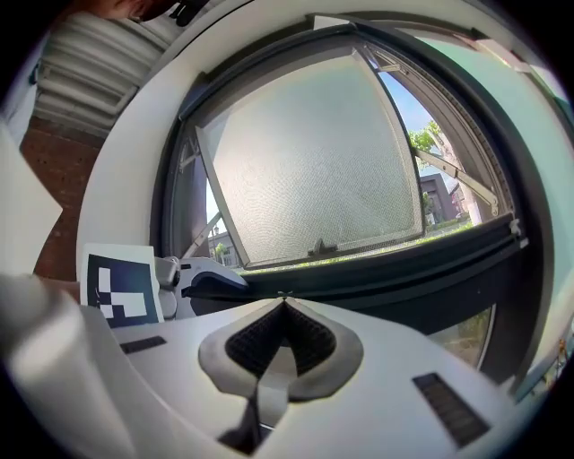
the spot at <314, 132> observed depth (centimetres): 42.6
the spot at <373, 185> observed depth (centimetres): 42.2
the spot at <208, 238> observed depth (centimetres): 53.5
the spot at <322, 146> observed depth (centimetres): 43.4
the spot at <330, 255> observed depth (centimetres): 50.7
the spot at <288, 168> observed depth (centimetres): 49.3
